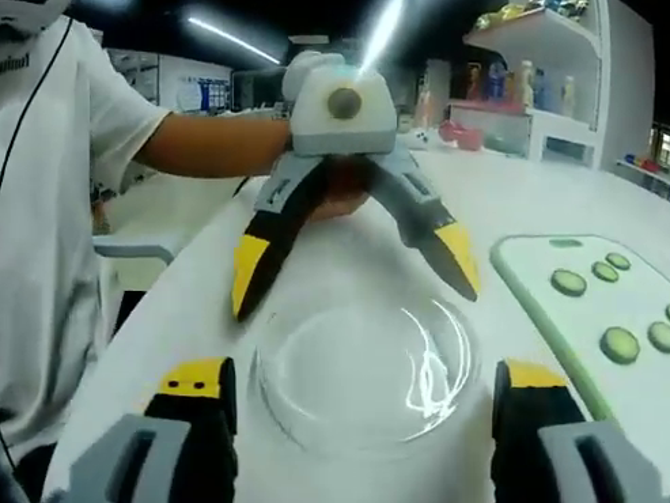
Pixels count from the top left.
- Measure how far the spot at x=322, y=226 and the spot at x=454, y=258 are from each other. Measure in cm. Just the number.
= 15.7
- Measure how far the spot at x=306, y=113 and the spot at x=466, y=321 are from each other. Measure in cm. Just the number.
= 17.3
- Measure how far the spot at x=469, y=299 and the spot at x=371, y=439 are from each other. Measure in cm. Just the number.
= 9.6
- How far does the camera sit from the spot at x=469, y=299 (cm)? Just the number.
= 15.1
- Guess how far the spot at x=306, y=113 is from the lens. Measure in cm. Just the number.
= 18.2
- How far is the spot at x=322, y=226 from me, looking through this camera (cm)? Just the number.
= 28.5
